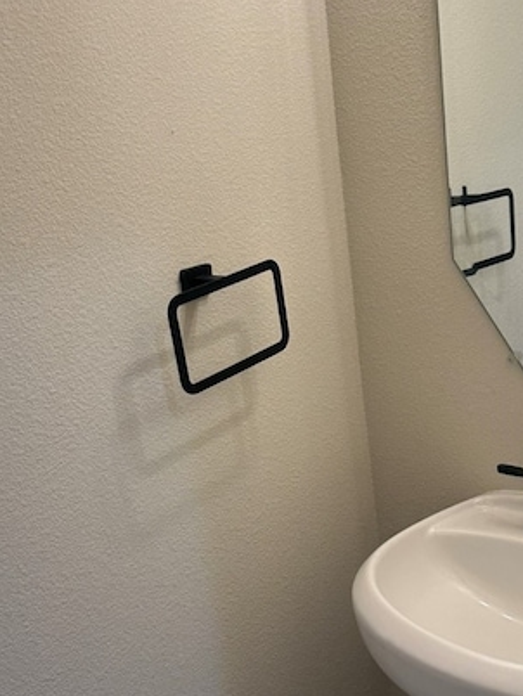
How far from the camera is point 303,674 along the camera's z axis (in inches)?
59.3

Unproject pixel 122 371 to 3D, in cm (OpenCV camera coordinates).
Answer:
(-17, 3, 118)

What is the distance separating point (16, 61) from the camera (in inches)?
41.0

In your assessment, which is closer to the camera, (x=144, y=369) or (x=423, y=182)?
(x=144, y=369)

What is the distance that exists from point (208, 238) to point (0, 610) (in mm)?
541

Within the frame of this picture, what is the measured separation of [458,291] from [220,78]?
1.55 ft

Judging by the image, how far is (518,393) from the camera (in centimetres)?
141

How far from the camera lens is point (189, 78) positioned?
1.25 meters

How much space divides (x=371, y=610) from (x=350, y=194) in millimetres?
659

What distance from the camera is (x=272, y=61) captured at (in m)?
1.37

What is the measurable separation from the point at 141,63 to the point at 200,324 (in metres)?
0.34

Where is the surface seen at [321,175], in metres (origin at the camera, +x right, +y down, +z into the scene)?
(0.09, -0.27, 1.47)

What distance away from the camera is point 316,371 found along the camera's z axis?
4.89 ft

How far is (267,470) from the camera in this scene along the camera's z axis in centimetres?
141

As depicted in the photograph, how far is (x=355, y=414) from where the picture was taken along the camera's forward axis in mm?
1580

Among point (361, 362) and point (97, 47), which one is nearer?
point (97, 47)

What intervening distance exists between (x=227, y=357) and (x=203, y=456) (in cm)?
14

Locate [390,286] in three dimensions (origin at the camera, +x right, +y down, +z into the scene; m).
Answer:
(0.20, -0.10, 1.50)

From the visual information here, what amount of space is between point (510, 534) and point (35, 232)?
79 centimetres

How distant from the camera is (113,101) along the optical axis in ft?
3.77

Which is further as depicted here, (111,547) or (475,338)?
(475,338)
